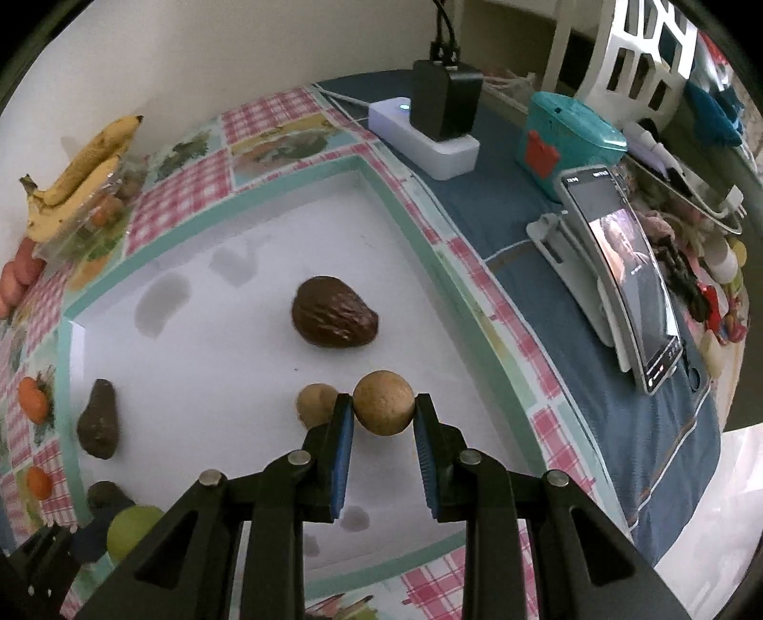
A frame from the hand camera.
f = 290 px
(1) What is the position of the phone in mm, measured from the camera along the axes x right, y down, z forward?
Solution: (144, -74, 141)
